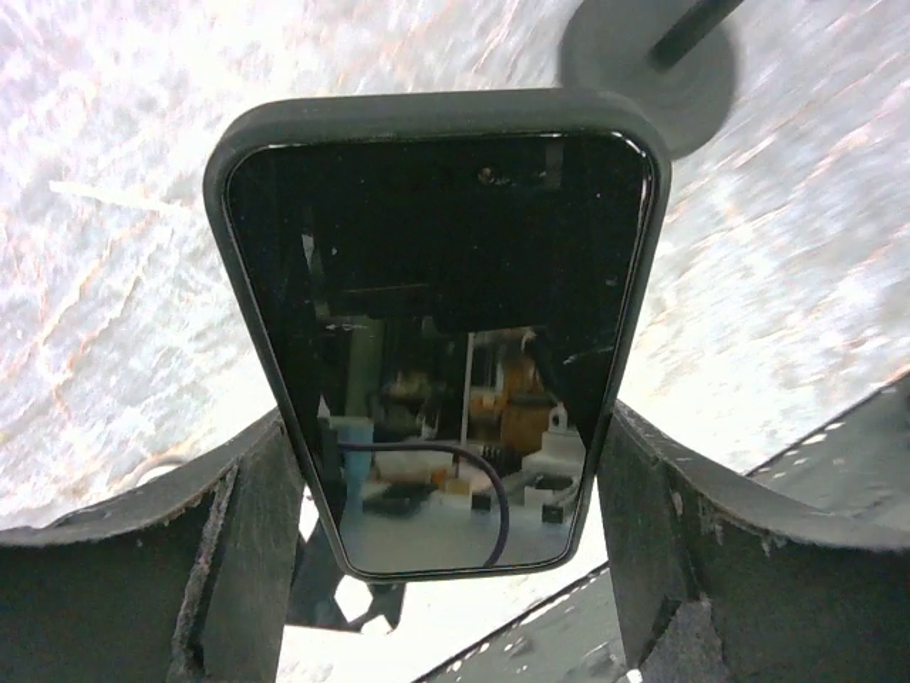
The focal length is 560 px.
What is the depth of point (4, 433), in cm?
28.5
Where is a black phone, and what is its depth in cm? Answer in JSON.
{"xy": [444, 249], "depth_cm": 9.4}
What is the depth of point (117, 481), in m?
0.29
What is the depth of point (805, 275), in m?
0.36
